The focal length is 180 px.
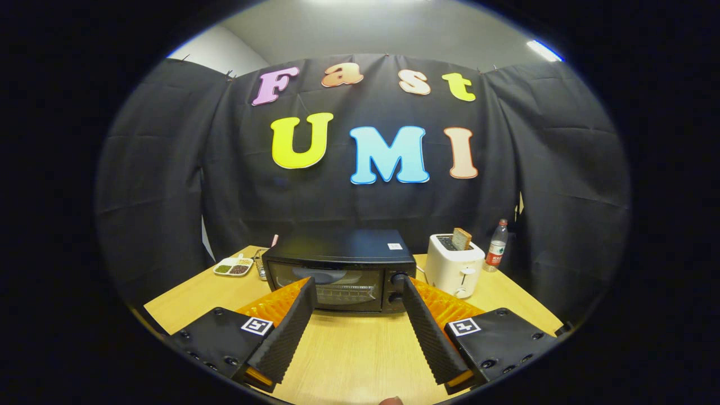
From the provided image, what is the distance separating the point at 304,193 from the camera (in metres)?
0.80

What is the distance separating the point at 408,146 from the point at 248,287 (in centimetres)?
89.1

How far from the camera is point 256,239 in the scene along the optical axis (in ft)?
2.69

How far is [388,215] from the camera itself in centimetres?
81.5

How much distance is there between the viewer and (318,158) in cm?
79.0

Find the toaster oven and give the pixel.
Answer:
(340,270)

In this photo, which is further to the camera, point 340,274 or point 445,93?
point 445,93

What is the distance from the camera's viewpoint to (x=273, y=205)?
2.645ft

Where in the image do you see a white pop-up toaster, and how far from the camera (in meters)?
(454,264), 0.383 meters

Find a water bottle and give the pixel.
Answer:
[496,247]

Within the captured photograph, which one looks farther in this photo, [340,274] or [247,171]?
[247,171]

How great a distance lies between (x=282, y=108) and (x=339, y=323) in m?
1.08

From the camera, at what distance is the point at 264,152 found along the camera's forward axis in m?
0.78

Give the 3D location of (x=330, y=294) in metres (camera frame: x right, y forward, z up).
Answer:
(-0.074, 0.340, -0.219)

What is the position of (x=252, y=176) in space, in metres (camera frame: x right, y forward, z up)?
(-0.577, 0.791, 0.169)

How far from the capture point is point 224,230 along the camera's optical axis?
80.3 cm

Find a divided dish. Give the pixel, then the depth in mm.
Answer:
[233, 266], 468 mm

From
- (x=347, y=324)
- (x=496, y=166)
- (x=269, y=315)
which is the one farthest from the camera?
(x=496, y=166)

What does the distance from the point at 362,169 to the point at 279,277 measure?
0.61 m

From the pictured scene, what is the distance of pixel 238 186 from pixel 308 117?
0.55 meters

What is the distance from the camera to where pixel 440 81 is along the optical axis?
0.74 metres

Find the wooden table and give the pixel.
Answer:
(360, 354)
